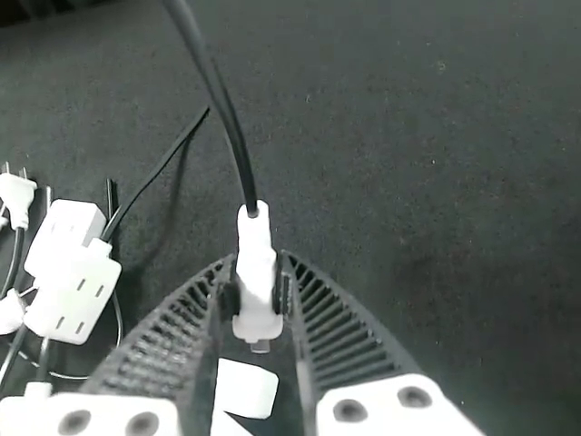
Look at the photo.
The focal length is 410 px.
Estimate how far from the lens the spot at pixel (35,316) is. (Unit: inches) Reply in plain English.
Its depth is about 8.2 in.
the spare outlet blocks near (71,272) or the spot at pixel (531,75) nearer to camera
Reply in plain English.
It's the spare outlet blocks near (71,272).
Along the viewing direction, how far away is the spot at pixel (268,250) (inches)? Reply in plain English.
5.1 in.
For my depth test, please say which of the spot at pixel (320,242) and the spot at pixel (396,26) is the farther object. Reply in plain English.
It's the spot at pixel (396,26).
Estimate depth: the spot at pixel (341,99). (Unit: inches) Reply in plain English.
11.4 in.
what is distance of the spot at pixel (537,39) to the camera
(Unit: inches) Reply in plain English.
Its depth is about 11.3 in.
